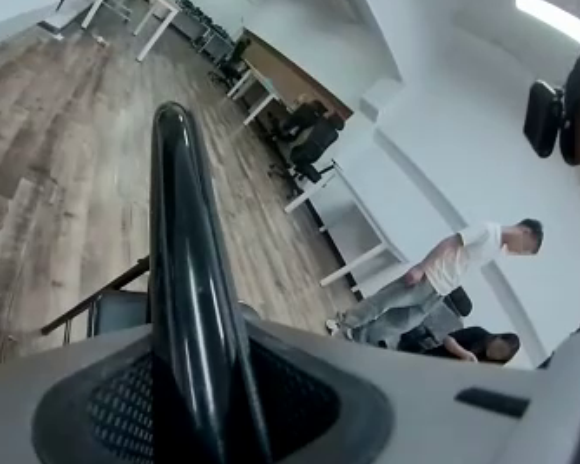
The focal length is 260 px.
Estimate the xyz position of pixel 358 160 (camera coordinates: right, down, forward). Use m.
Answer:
(0.975, -0.955, 3.658)

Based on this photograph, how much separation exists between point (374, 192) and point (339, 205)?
50.7cm

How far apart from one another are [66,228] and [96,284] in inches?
9.60

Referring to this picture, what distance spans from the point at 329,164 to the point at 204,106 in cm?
191.4

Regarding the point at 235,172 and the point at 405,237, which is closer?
the point at 235,172

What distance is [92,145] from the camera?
40.21 inches

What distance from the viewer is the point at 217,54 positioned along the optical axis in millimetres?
5185

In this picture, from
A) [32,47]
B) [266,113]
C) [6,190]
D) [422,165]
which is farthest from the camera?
[266,113]

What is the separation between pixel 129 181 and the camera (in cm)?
114.2

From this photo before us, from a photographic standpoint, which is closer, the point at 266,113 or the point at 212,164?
the point at 212,164

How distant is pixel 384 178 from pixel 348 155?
602 mm

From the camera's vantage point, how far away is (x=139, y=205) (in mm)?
1129

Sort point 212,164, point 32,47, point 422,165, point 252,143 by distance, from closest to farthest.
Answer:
point 32,47, point 212,164, point 422,165, point 252,143

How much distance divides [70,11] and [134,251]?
2545mm

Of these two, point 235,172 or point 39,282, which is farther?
point 235,172

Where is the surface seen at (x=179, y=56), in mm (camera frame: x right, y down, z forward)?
(-1778, -3125, 3681)

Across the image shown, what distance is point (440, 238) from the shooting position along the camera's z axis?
2.962 meters

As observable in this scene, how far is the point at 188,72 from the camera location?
3.450m

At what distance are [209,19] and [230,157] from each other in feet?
14.923

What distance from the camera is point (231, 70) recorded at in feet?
15.497

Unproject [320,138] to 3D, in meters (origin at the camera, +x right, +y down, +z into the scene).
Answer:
(0.434, -1.200, 3.363)

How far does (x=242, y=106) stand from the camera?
481.3 cm

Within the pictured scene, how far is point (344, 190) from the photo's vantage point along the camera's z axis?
373.4cm
